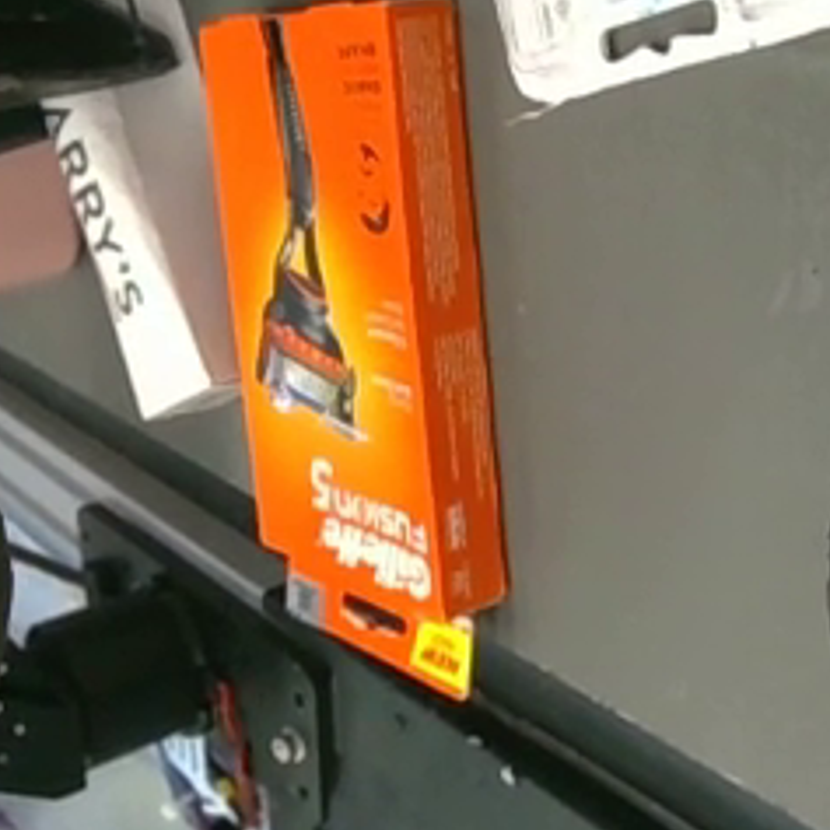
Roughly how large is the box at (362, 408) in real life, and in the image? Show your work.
Actual span ≈ 20.3 cm
Endpoints: (327, 9), (385, 661)
Span in pixels = sqrt((385 - 327)^2 + (661 - 9)^2) = 655 px
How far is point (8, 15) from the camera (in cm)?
43.9
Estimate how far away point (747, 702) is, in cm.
34.1
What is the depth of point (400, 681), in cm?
47.2
